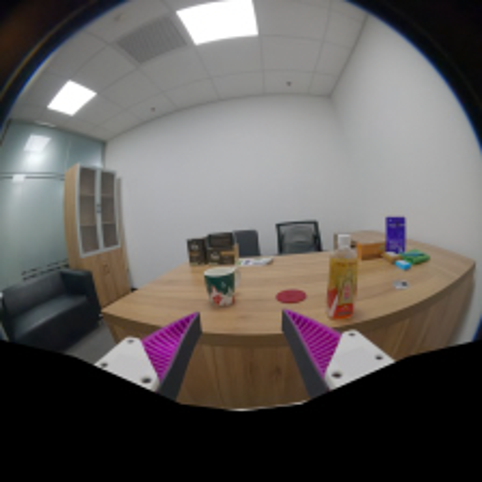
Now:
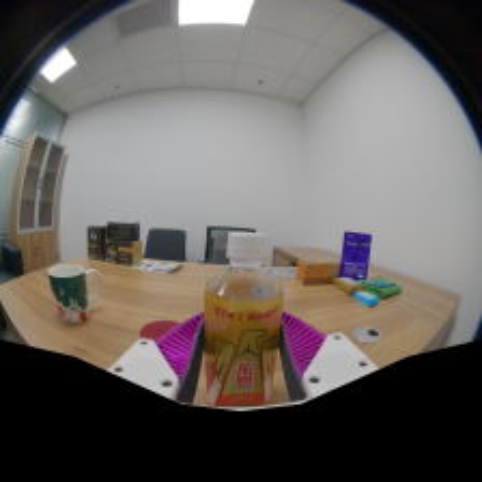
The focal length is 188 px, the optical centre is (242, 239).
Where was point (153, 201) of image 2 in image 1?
[222, 208]
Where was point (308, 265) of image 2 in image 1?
[364, 245]
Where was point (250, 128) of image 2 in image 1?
[292, 128]
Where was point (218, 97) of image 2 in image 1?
[255, 105]
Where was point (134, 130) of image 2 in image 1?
[185, 147]
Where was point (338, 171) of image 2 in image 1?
[376, 158]
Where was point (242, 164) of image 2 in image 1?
[293, 163]
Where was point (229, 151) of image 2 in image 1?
[279, 153]
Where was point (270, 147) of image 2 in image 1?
[314, 143]
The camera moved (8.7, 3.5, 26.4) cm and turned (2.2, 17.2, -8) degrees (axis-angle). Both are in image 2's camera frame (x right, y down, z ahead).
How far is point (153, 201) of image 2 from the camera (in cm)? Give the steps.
In image 1: (222, 208)
Lens distortion: too large to triangulate
Depth by eye ≈ 174.2 cm
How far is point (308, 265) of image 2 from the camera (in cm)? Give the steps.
In image 1: (364, 245)
Lens distortion: too large to triangulate
Depth by eye ≈ 59.7 cm
